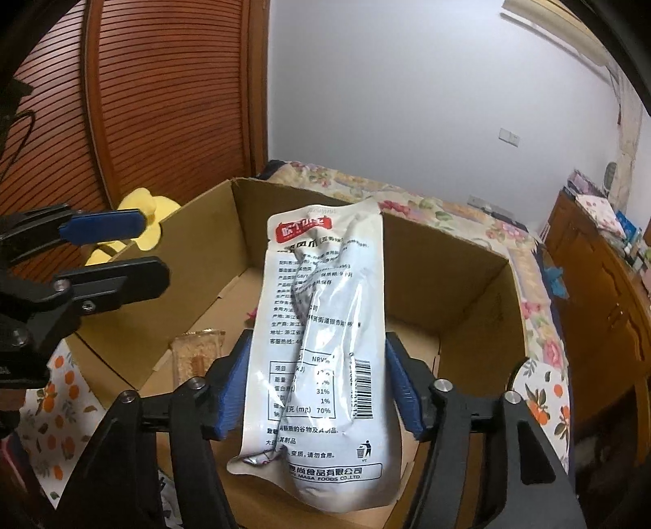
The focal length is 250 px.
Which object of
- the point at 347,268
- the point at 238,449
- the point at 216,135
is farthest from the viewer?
the point at 216,135

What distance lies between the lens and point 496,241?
36.96 inches

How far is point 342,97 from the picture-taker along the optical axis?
1.581 m

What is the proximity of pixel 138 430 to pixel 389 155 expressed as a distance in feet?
6.711

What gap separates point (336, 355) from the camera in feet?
0.332

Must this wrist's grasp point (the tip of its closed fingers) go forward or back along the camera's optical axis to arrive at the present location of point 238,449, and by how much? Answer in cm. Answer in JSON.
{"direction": "forward", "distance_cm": 3.7}

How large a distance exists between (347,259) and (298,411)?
75 mm

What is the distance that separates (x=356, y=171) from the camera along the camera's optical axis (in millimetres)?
1960

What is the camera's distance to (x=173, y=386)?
0.649 feet

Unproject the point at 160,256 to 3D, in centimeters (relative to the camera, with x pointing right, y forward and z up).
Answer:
(-14.9, 20.3, 1.3)

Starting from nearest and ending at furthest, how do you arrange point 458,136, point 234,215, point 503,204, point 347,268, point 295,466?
point 295,466
point 347,268
point 234,215
point 458,136
point 503,204

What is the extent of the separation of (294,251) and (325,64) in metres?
2.012

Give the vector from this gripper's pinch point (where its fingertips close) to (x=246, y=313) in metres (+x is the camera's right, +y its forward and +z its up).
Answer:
(-0.084, 0.149, -0.014)

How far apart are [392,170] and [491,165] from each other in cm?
81.8

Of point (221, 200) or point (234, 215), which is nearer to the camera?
point (221, 200)

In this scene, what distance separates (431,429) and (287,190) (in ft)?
0.778

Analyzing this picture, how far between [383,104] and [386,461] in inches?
77.82

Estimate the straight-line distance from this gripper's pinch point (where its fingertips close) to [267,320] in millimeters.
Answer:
30

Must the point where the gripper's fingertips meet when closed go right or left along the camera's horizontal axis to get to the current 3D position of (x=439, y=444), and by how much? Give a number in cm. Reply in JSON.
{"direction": "right", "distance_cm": 3.2}

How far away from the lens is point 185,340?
22.3 cm

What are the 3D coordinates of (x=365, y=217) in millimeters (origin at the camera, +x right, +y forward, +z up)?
(28, 147, 32)

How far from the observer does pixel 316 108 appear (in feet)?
5.617

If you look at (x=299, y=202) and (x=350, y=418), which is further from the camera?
(x=299, y=202)

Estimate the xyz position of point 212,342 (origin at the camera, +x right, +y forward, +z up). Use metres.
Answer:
(-0.106, 0.226, -0.072)

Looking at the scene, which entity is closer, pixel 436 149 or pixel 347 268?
pixel 347 268

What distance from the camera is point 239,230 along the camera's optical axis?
0.978ft

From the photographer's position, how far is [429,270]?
226mm
